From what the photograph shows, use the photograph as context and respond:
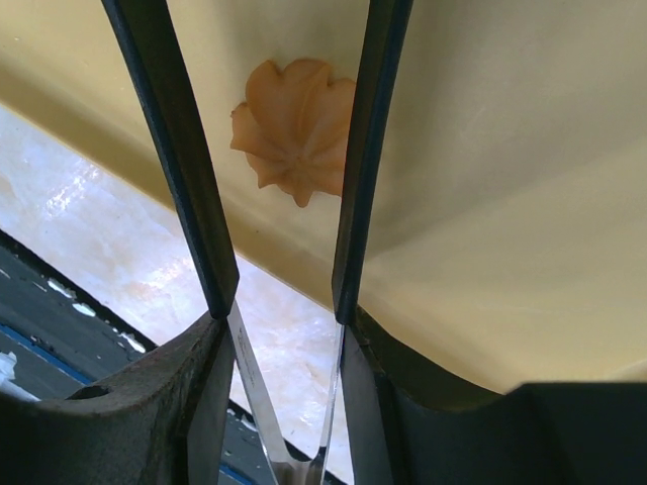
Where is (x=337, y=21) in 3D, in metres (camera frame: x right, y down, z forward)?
(0.003, -0.056, 0.111)

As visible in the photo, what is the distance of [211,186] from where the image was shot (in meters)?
0.108

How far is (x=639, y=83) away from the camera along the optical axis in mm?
113

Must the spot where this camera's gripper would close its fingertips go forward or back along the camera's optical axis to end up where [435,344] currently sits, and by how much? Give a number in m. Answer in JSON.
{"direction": "forward", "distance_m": 0.032}

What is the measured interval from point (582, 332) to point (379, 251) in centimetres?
8.5

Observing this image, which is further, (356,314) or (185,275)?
(185,275)

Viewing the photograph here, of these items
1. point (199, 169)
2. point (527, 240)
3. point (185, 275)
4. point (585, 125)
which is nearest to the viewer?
point (199, 169)

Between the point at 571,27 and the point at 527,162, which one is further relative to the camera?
the point at 527,162

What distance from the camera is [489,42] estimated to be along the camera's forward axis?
0.362 ft

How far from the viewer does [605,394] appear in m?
0.035

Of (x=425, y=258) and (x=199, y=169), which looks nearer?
(x=199, y=169)

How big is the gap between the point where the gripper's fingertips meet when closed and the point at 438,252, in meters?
0.055

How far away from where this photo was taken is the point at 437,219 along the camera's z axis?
0.146 m

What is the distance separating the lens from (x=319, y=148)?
4.72 inches

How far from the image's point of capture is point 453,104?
121mm

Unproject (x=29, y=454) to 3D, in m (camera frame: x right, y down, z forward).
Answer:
(-0.026, 0.018, 0.036)

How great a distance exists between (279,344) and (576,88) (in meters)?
0.163

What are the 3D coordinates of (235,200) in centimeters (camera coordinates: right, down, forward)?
(-3.1, -1.5, 15.1)

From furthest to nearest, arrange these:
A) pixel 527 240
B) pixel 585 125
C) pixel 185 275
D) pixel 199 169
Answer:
pixel 185 275 > pixel 527 240 > pixel 585 125 > pixel 199 169

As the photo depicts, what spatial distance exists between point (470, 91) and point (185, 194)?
0.079 m

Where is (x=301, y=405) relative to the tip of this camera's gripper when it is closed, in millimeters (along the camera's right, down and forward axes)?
(-1, 74, 105)

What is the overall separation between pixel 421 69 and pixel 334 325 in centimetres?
12.3

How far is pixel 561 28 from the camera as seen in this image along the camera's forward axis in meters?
0.107

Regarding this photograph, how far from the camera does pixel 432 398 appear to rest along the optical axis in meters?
0.067

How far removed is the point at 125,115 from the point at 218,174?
0.034 m

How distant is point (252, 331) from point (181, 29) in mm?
142

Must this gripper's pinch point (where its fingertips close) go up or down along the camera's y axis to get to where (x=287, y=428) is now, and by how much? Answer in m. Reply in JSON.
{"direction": "down", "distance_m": 0.097}
